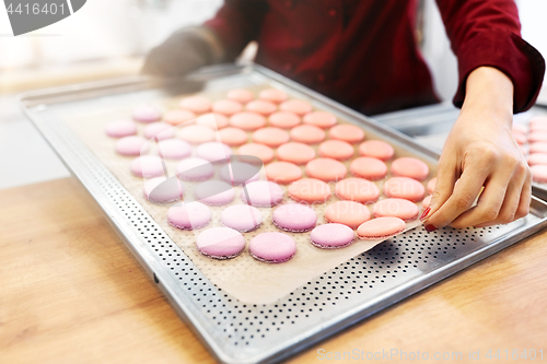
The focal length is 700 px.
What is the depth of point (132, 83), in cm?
87.3
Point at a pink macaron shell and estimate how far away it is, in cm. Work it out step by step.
Pixel: (380, 229)
Edge pixels: (357, 233), (405, 224)
Apparent span = √((405 - 357)² + (233 - 224)²) = 49 px
Actual span ≈ 4.2 cm
Depth = focal length · actual span / apparent span = 700 · 4.2 / 49 = 60.0 cm
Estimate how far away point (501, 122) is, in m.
0.583
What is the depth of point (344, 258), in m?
0.571
